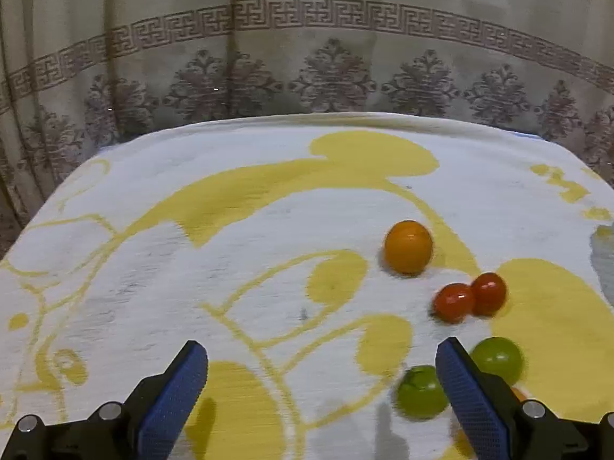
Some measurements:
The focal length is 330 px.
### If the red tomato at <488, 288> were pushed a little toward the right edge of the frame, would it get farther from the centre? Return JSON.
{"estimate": "yes"}

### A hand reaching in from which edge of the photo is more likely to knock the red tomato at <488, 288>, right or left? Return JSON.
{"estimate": "right"}

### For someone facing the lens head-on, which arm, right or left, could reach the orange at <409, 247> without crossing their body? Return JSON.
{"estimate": "left"}

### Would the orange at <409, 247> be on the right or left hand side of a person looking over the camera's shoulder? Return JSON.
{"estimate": "right"}

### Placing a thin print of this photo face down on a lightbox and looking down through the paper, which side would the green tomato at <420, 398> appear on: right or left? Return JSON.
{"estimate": "left"}

